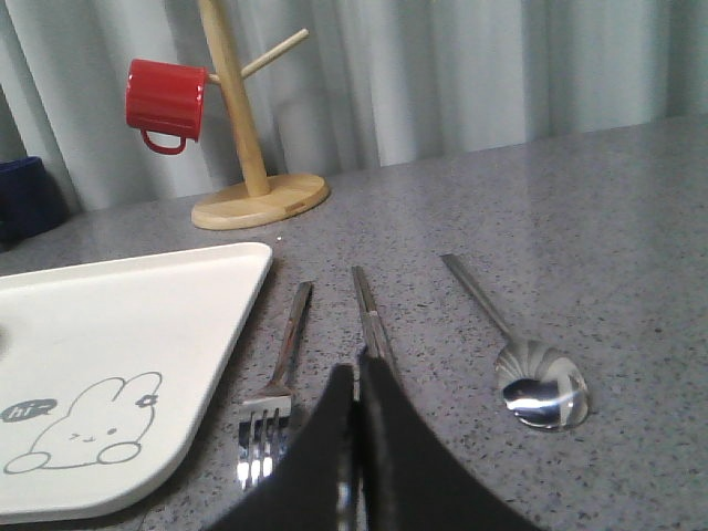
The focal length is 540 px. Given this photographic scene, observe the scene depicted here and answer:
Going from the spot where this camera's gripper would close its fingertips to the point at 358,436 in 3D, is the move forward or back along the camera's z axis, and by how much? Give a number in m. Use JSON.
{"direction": "back", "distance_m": 0.027}

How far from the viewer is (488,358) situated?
0.28 meters

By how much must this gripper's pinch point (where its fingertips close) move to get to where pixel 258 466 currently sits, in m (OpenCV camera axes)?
(-0.041, 0.056, 0.110)

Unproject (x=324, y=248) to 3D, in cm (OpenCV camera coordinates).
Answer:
(-2.1, -0.4, 44.9)

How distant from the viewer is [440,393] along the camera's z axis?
10.21 inches

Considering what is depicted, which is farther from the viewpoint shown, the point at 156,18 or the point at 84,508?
the point at 156,18

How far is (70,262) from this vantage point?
0.52m

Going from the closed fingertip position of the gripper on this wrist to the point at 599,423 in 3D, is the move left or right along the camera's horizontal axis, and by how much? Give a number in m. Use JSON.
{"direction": "right", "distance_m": 0.099}

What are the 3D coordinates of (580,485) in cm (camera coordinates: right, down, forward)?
(8.3, 8.4, 19.9)

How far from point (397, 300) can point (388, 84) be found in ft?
1.14

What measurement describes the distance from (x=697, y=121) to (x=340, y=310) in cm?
49.5

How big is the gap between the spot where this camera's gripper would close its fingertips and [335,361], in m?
0.18

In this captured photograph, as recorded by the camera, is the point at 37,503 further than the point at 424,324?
No

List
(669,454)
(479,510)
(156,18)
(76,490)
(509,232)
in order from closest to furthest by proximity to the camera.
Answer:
(479,510) < (669,454) < (76,490) < (509,232) < (156,18)

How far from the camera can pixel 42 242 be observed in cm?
59.6

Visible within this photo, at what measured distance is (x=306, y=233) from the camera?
0.49 meters

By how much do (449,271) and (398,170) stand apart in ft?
0.89

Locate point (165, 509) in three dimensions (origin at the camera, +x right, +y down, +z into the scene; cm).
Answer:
(-7.5, 10.4, 22.2)

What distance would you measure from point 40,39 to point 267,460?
23.91 inches

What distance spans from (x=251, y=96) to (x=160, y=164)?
0.494 feet

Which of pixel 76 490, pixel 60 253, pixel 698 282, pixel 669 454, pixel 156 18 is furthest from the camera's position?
pixel 156 18

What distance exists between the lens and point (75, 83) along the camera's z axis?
0.65 metres

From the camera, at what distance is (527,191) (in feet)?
1.60

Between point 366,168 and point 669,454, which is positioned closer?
point 669,454

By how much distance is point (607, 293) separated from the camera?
313 mm

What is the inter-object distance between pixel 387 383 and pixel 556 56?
612 mm

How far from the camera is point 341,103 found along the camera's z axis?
0.64m
